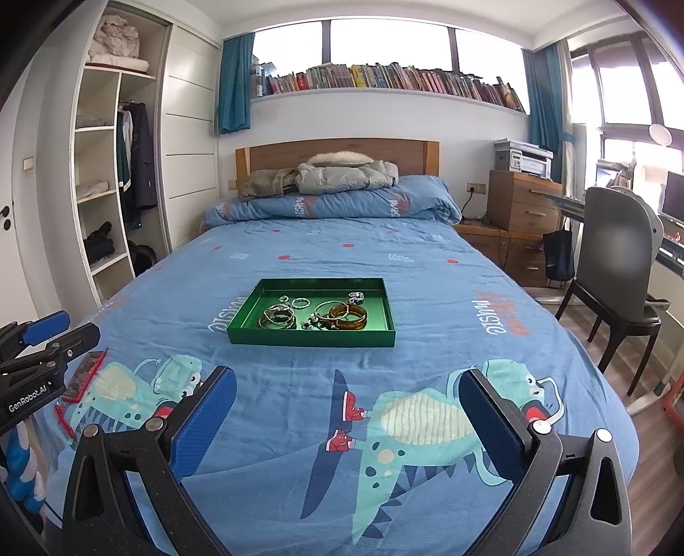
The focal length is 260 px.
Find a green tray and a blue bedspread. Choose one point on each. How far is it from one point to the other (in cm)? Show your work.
Green tray: pixel (378, 332), depth ≈ 43.0 cm
Blue bedspread: pixel (426, 497), depth ≈ 20.7 cm
Offset in the image plane ≈ 15.3 cm
Depth offset = 43.0 - 20.7 = 22.3 cm
Distance = sqrt(offset in the image plane^2 + depth offset^2) = sqrt(15.3^2 + 22.3^2) = 27.0 cm
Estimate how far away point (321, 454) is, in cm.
26.6
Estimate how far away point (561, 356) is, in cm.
37.1
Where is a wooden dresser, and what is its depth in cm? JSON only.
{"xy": [516, 253], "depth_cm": 160.9}
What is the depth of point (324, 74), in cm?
152.9
